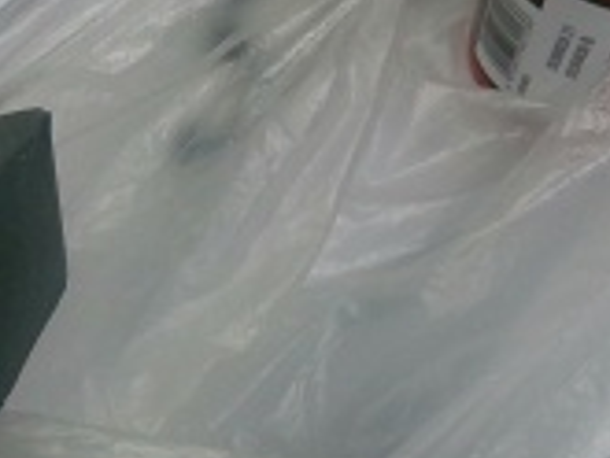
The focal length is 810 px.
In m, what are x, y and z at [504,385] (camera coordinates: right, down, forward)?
(0.050, 0.039, 0.205)

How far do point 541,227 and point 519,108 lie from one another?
0.111 feet

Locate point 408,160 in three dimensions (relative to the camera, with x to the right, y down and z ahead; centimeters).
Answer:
(3.0, -2.0, 23.0)

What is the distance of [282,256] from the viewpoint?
0.717 ft

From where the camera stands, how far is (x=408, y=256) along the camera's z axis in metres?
0.222

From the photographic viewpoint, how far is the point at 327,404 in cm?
20.5

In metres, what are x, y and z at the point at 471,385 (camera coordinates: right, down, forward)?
(0.043, 0.040, 0.208)

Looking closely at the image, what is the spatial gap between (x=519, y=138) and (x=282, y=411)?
102 millimetres

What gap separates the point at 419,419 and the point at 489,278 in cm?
4.3

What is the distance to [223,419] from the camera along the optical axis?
20.1 centimetres

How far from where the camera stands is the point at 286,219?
222 mm

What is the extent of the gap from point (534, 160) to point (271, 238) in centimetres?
7.8

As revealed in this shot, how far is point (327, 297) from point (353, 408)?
0.097 feet

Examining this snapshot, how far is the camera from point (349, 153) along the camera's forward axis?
9.02 inches

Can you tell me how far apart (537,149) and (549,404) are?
0.073 metres

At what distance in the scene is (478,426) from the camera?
0.202 m

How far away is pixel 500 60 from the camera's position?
21.7 cm

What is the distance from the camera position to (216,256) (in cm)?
21.7
